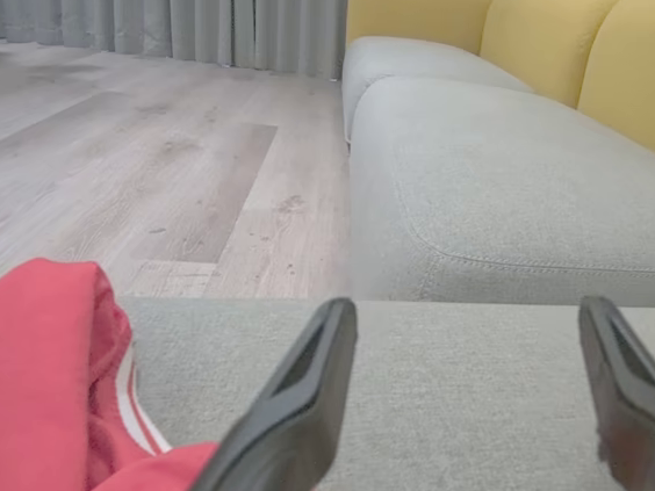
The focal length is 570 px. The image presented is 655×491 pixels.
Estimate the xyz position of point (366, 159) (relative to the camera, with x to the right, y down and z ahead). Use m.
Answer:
(0.067, -0.143, 0.966)

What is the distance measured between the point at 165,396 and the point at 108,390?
2.9 centimetres

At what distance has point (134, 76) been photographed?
290.2 centimetres

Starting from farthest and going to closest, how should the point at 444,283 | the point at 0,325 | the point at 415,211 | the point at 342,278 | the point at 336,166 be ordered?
the point at 336,166, the point at 342,278, the point at 415,211, the point at 444,283, the point at 0,325

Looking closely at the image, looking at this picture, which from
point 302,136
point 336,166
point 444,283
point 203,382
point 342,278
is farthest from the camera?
point 302,136

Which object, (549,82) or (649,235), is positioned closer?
(649,235)

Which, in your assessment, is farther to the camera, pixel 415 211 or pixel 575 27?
pixel 575 27

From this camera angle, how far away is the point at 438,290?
529mm

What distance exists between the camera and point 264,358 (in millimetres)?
298

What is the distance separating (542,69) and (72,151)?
1406 mm

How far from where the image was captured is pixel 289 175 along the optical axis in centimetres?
172.9

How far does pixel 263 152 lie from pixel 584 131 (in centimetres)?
114.2

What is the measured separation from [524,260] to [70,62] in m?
3.045

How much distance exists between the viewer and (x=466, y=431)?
23.8 centimetres

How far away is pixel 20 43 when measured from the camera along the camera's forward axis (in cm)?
337.0

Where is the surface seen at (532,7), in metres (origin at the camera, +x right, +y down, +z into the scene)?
(0.701, -0.832, 1.890)

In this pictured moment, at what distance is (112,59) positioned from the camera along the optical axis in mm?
3219

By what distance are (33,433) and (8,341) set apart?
0.041 metres

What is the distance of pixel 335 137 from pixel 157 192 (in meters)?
0.808

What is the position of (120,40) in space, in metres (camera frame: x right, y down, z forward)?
(-1.097, -1.118, 3.451)

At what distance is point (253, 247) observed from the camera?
1.274 m

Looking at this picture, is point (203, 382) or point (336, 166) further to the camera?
point (336, 166)

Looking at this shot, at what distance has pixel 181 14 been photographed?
3397 millimetres
